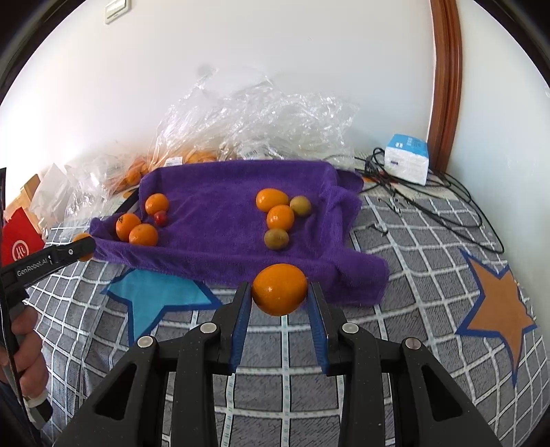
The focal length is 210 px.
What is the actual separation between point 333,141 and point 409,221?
223 mm

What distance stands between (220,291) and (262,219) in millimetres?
107

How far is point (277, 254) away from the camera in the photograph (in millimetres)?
223

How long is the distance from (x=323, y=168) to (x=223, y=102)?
259 millimetres

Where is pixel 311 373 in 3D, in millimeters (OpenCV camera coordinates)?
(25, 109, 138)

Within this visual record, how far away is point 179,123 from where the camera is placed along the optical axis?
1.259 feet

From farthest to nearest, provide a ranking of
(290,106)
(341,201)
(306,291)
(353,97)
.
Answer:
(353,97), (290,106), (341,201), (306,291)

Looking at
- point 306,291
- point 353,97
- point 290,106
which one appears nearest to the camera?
point 306,291

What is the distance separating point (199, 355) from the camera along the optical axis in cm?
6.0

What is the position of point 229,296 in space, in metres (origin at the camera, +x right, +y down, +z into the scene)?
(-0.048, 0.061, 0.196)

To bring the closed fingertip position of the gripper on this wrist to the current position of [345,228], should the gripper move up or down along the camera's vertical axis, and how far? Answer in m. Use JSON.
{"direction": "up", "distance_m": 0.042}

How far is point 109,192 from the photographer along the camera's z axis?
31.0 centimetres

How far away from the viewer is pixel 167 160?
1.284ft

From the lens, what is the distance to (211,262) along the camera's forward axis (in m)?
0.186

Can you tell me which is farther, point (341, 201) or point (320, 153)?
point (320, 153)

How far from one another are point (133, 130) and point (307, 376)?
0.630 meters

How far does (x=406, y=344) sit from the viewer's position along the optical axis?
63 mm

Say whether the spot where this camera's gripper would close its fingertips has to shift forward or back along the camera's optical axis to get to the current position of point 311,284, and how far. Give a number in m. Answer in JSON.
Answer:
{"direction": "back", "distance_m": 0.019}

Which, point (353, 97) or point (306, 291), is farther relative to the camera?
point (353, 97)

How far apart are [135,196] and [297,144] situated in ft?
1.052

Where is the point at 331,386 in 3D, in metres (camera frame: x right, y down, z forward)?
(0.040, 0.118, 0.129)

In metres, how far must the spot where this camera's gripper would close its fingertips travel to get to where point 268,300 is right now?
0.020

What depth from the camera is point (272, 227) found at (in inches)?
9.34

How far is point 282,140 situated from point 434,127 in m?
0.408

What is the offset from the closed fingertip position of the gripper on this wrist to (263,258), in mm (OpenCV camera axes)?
(-15, -15, 52)

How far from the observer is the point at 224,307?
9.2 centimetres
